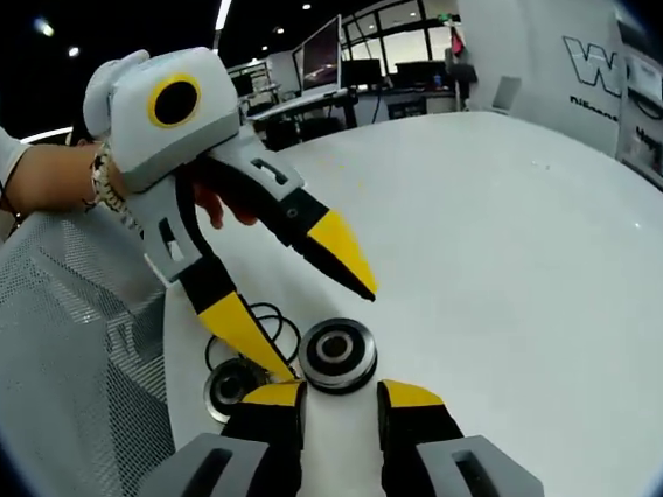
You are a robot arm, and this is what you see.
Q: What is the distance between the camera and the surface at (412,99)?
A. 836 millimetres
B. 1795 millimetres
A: B.
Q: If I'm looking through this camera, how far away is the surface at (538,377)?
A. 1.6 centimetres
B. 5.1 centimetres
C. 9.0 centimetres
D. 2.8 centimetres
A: C.
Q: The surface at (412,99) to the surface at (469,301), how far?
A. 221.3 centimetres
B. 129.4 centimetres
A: A.
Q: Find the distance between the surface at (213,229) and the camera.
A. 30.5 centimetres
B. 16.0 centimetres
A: A.
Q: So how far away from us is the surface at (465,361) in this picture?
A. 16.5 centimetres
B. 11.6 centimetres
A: B.
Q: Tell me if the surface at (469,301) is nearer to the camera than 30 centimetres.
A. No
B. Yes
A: B.
